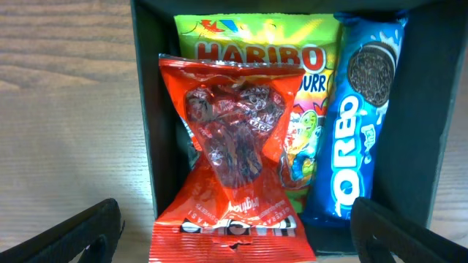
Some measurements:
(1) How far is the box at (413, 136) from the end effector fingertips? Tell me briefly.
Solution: Straight-line range from the fingertips to the box: 0.156 meters.
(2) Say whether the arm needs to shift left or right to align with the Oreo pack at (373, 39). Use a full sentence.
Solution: Relative to my fingers, the Oreo pack at (373, 39) is on my right.
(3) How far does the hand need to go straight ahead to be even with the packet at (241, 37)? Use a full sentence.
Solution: Looking down the gripper's axis, the fingertips are behind the packet at (241, 37) by 0.134 meters.
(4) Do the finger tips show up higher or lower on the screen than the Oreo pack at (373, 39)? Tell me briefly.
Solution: In the image, the finger tips appear lower than the Oreo pack at (373, 39).
